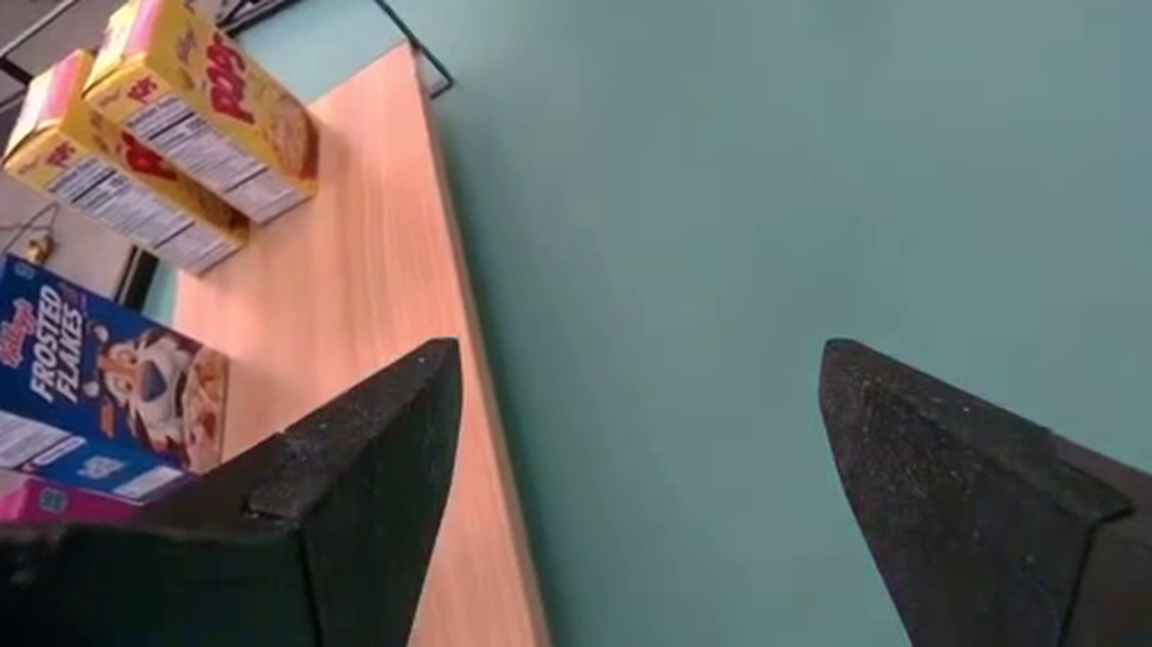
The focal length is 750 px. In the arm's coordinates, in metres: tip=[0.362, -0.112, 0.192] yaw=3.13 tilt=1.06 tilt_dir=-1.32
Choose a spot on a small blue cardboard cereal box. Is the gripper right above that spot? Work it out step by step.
Small blue cardboard cereal box: at (60, 391)
Going straight down, the gripper lands at: (851, 609)
Error right in the picture ≈ -0.278 m
Error up in the picture ≈ 0.084 m
Picture right, in the arm's axes = (cos(yaw), sin(yaw)) = (cos(3.13), sin(3.13)) = (-1.000, 0.012)
Picture up, in the arm's axes = (-sin(yaw), cos(yaw)) = (-0.012, -1.000)
Move = error right × picture right + error up × picture up = -0.278 × (-1.000, 0.012) + 0.084 × (-0.012, -1.000) = (0.277, -0.087) m
New position = tip + move = (0.362, -0.112) + (0.277, -0.087) = (0.639, -0.199) m
Distance to move = √(0.277² + (-0.087)²) = 0.290 m
Lined up (within 0.02 m)? 0.290 ≥ 0.02, so no
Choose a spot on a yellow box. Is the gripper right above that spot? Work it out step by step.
Yellow box: at (76, 157)
Going straight down, the gripper lands at: (851, 609)
Error right in the picture ≈ -0.312 m
Error up in the picture ≈ 0.210 m
Picture right, in the arm's axes = (cos(yaw), sin(yaw)) = (cos(3.13), sin(3.13)) = (-1.000, 0.012)
Picture up, in the arm's axes = (-sin(yaw), cos(yaw)) = (-0.012, -1.000)
Move = error right × picture right + error up × picture up = -0.312 × (-1.000, 0.012) + 0.210 × (-0.012, -1.000) = (0.309, -0.214) m
New position = tip + move = (0.362, -0.112) + (0.309, -0.214) = (0.671, -0.326) m
Distance to move = √(0.309² + (-0.214)²) = 0.376 m
Lined up (within 0.02 m)? 0.376 ≥ 0.02, so no
